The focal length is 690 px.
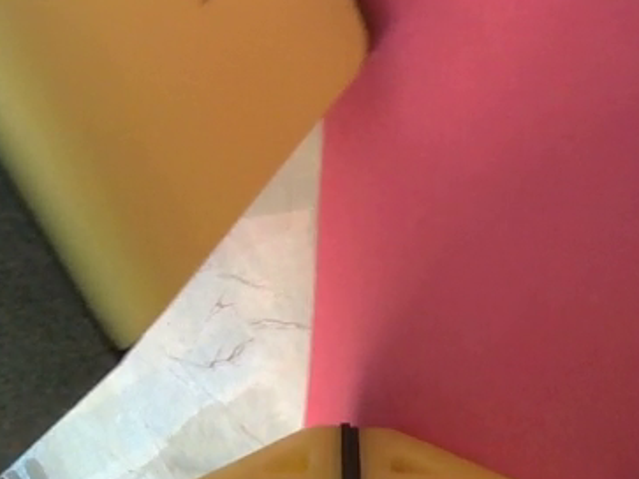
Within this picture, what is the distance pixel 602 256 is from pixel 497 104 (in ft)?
0.057

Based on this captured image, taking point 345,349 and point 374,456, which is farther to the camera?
point 345,349

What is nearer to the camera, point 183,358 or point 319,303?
point 319,303

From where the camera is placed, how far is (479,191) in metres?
0.072

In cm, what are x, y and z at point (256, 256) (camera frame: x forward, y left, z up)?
(11.1, 1.0, -0.3)

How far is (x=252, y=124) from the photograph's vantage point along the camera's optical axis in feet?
0.203

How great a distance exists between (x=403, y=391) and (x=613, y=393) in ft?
0.106

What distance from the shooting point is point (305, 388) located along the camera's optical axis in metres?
0.115

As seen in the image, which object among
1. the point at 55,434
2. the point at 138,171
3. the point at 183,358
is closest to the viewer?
the point at 138,171

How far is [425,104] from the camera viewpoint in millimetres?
73

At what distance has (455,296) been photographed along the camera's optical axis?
0.081m

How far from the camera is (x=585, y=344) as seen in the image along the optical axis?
70 mm

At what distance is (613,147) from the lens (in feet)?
0.194

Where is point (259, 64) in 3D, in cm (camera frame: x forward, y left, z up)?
(6.2, 0.5, 1.6)

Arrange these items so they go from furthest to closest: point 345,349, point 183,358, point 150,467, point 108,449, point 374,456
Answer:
1. point 108,449
2. point 150,467
3. point 183,358
4. point 345,349
5. point 374,456

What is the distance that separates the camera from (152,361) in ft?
0.539

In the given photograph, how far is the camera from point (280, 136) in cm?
6.4

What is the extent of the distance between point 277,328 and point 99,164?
2.62 inches

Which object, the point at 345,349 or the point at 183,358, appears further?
the point at 183,358

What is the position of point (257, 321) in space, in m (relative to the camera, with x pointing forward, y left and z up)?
(0.119, 0.010, -0.014)

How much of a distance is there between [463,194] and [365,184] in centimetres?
1.5

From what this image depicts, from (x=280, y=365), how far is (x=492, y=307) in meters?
0.050

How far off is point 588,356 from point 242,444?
90mm
